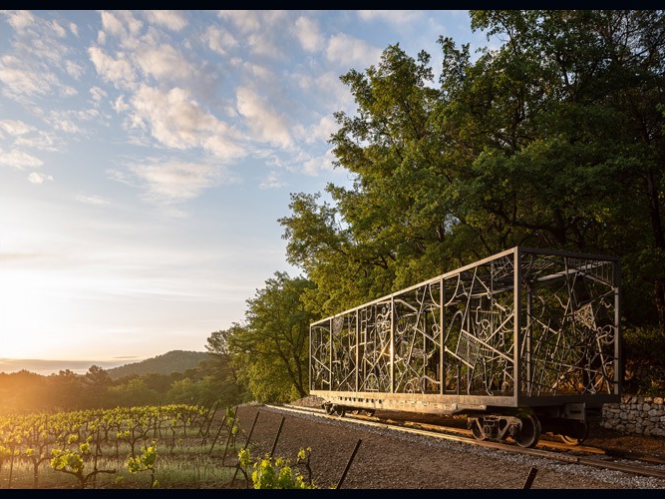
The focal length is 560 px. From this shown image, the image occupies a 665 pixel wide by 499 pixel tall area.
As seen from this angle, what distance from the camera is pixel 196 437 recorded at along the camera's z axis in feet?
58.5

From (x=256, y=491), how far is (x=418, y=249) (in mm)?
16726

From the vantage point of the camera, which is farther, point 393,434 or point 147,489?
point 393,434

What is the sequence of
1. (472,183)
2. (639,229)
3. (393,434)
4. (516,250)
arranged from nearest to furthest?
(516,250), (393,434), (472,183), (639,229)

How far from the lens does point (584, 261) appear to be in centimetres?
1302

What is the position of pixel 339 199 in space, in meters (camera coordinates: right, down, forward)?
(0.32, -2.30, 25.72)

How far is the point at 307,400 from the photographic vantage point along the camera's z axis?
30171 millimetres

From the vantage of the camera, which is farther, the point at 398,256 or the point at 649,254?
the point at 398,256

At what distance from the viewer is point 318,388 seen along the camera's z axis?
2512cm

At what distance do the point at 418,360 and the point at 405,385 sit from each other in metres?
1.08

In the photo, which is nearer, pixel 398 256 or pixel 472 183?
pixel 472 183

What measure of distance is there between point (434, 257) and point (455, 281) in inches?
213

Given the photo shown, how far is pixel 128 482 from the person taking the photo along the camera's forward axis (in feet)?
31.2

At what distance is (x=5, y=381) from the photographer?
14764mm

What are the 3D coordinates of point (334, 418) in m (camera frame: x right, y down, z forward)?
(0.07, 5.91, 19.72)

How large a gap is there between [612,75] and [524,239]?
6143 millimetres

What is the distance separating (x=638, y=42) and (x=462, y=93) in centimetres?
678

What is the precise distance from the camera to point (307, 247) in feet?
85.4

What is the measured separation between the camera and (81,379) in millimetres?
34779

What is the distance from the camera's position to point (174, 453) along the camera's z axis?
13444 millimetres

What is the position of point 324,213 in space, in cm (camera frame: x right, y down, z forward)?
(-37, -172, 2669)

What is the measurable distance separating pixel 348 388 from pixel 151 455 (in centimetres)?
1335

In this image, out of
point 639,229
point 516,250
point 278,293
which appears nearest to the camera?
point 516,250
